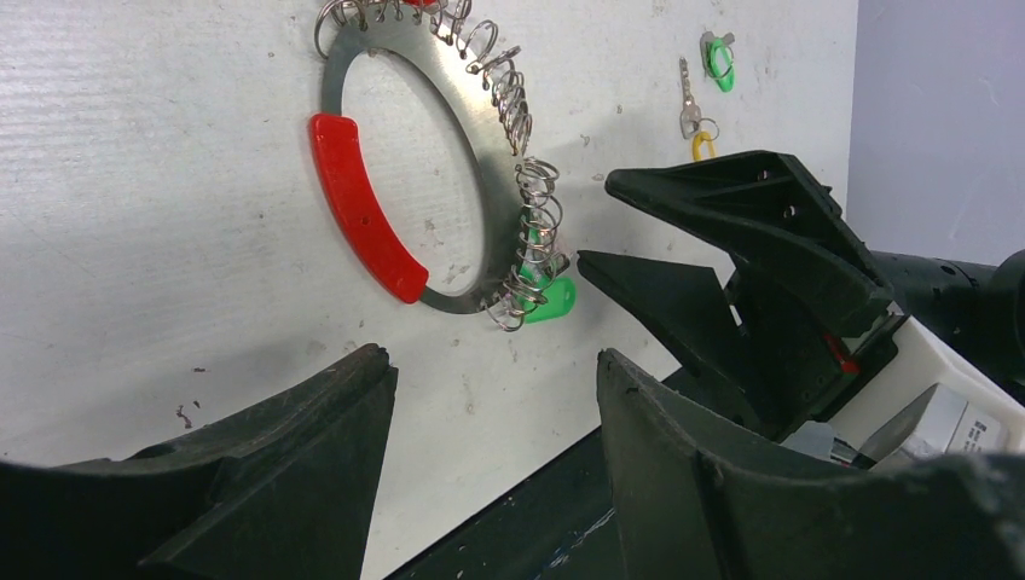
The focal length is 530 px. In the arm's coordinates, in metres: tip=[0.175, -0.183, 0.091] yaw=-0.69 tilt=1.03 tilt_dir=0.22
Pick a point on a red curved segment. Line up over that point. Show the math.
Red curved segment: pixel (378, 248)
Where the gripper would land: (349, 317)
Offset right in the picture ≈ 0.010 m
Offset up in the picture ≈ 0.027 m
Picture right, in the arm's axes = (cos(yaw), sin(yaw)) = (cos(-0.69), sin(-0.69)) = (0.771, -0.637)
Picture up, in the arm's axes = (-sin(yaw), cos(yaw)) = (0.637, 0.771)
Move = offset right × picture right + offset up × picture up = 0.010 × (0.771, -0.637) + 0.027 × (0.637, 0.771) = (0.025, 0.014) m
New position = tip + move = (0.175, -0.183) + (0.025, 0.014) = (0.200, -0.169) m
Distance to move = √(0.025² + 0.014²) = 0.029 m
Lined up before moving (within 0.02 m)? 0.029 ≥ 0.02, so no
